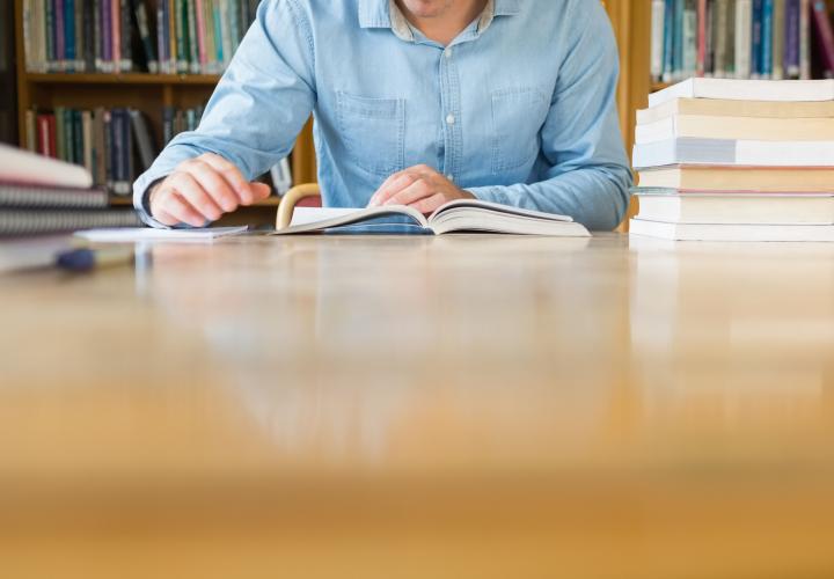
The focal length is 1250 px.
(1) what depth is the pen on table at
(Unit: cm)
Solution: 108.3
(2) Can you tell how far the open book at x=443, y=220 is from the camera (cm)?
Solution: 159.5
(3) Out of the point at x=494, y=140 and the point at x=592, y=468, which one is the farther away?
Solution: point at x=494, y=140
(4) Determine whether the point at x=473, y=473 is positioned at a distance of less than 200 cm from the camera. Write 1 for yes and 0 for no.
Solution: 1
(5) Depth reading at the point at x=716, y=455 (cm)?
Solution: 72.3
